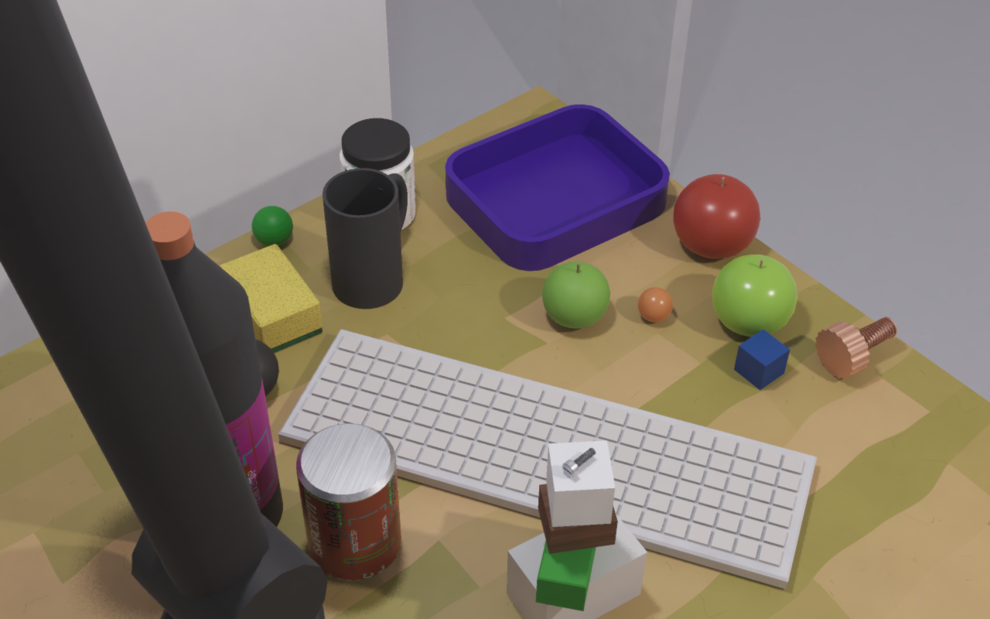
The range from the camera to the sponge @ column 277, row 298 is 121.5 cm.
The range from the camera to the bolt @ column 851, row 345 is 117.8 cm.
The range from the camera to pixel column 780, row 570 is 105.2 cm.
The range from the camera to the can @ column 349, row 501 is 98.0 cm.
